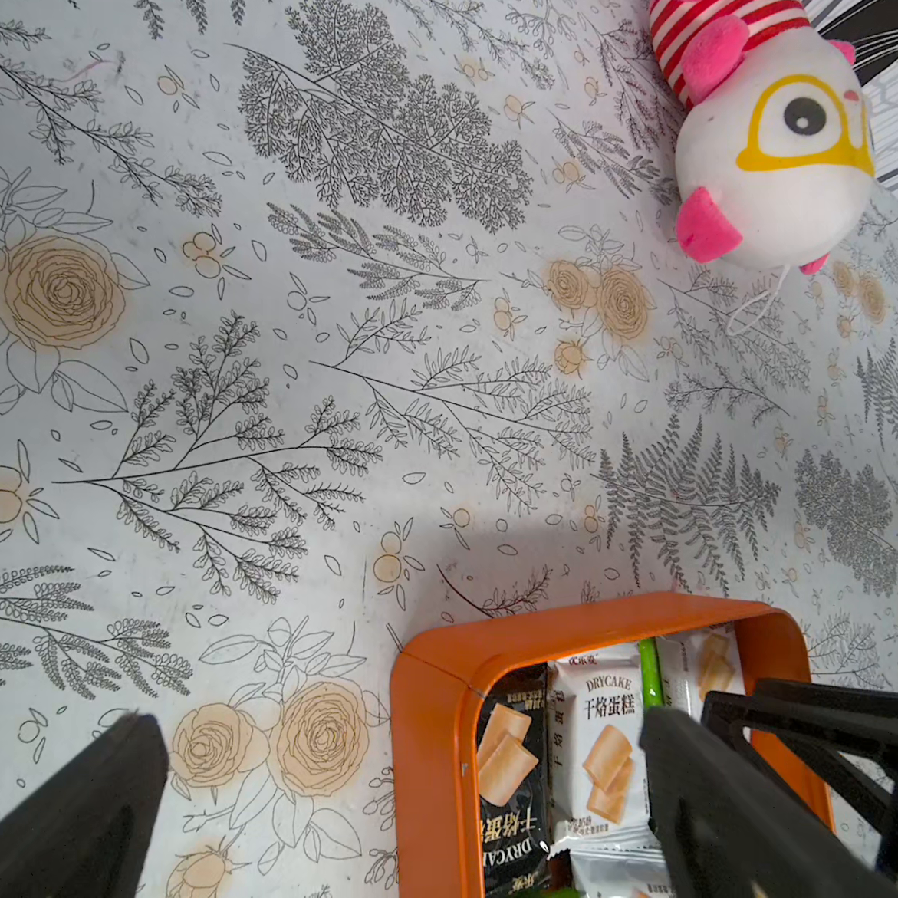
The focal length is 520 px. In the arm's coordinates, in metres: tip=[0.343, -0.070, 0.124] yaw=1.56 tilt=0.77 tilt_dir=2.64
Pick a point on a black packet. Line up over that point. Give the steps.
Black packet: at (514, 826)
Spot straight below the gripper: (268, 638)
Error right in the image ≈ 0.087 m
Error up in the image ≈ -0.064 m
Image right, in the arm's axes = (cos(yaw), sin(yaw)) = (cos(1.56), sin(1.56)) = (0.011, 1.000)
Image up, in the arm's axes = (-sin(yaw), cos(yaw)) = (-1.000, 0.011)
Move = error right × image right + error up × image up = 0.087 × (0.011, 1.000) + (-0.064) × (-1.000, 0.011) = (0.065, 0.086) m
New position = tip + move = (0.343, -0.070) + (0.065, 0.086) = (0.408, 0.016) m
Distance to move = √(0.065² + 0.086²) = 0.108 m
Lined up before the move (within 0.02 m)? 0.108 ≥ 0.02, so no
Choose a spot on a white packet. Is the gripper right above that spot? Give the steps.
White packet: at (698, 656)
Spot straight below the gripper: (268, 638)
Error right in the image ≈ 0.190 m
Error up in the image ≈ -0.015 m
Image right, in the arm's axes = (cos(yaw), sin(yaw)) = (cos(1.56), sin(1.56)) = (0.011, 1.000)
Image up, in the arm's axes = (-sin(yaw), cos(yaw)) = (-1.000, 0.011)
Move = error right × image right + error up × image up = 0.190 × (0.011, 1.000) + (-0.015) × (-1.000, 0.011) = (0.017, 0.190) m
New position = tip + move = (0.343, -0.070) + (0.017, 0.190) = (0.360, 0.120) m
Distance to move = √(0.017² + 0.190²) = 0.191 m
Lined up (within 0.02 m)? 0.191 ≥ 0.02, so no
